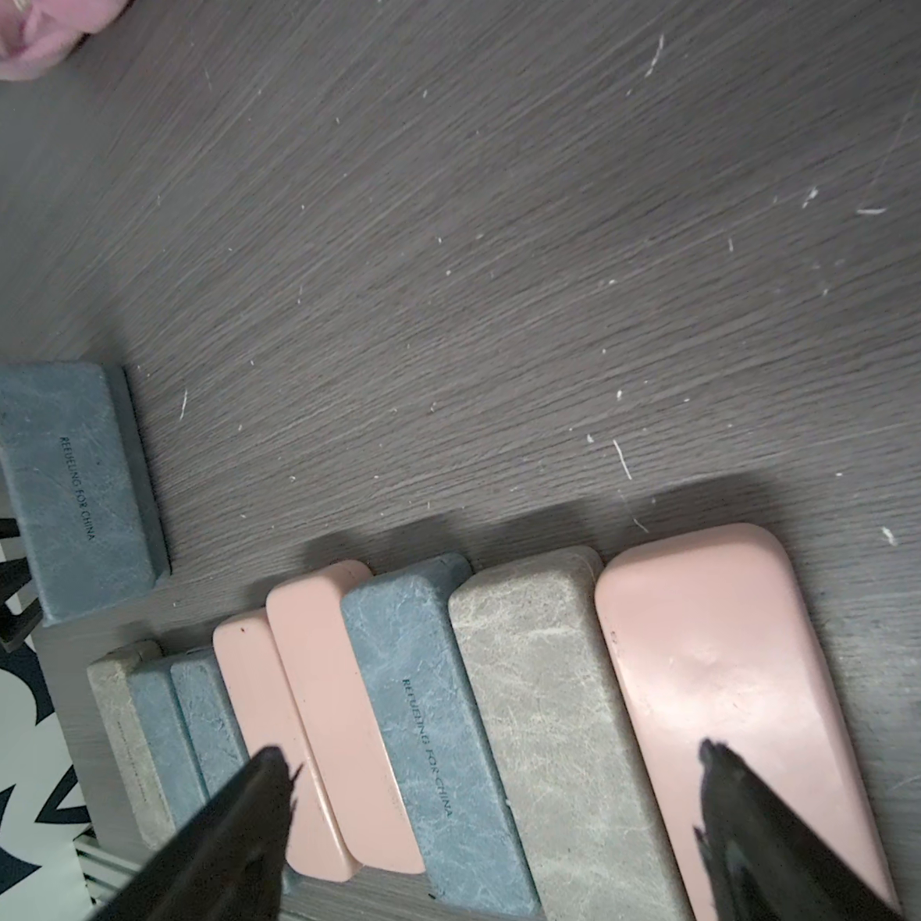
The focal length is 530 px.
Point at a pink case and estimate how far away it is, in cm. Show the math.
Position in the image: (722, 671)
Endpoints: (646, 763), (837, 704)
Size in the image = √((837 - 646)² + (763 - 704)²) = 200 px
True size ≈ 7.0 cm
Depth = focal length × true size / size in the image = 530 × 7.0 / 200 = 18.6 cm
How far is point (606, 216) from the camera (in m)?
0.205
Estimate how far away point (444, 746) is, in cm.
25.5
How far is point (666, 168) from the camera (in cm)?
19.0
